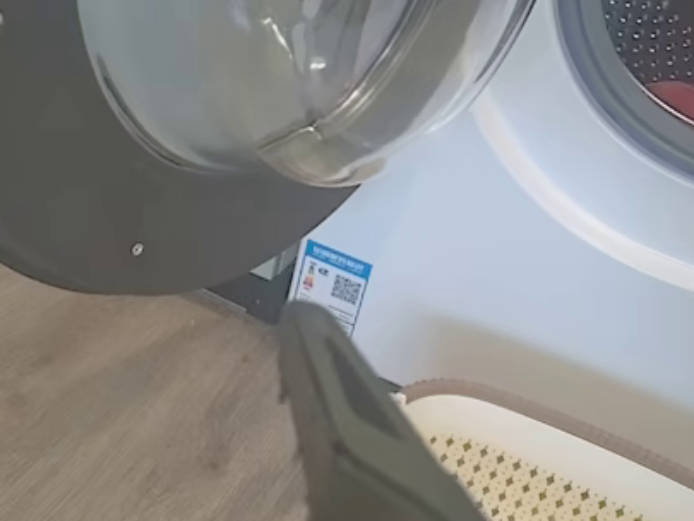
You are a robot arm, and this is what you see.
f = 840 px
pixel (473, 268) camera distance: 31.8 in.
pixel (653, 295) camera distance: 29.8 in.
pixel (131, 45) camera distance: 15.5 in.
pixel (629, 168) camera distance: 28.8 in.
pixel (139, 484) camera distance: 29.7 in.
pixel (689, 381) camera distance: 30.7 in.
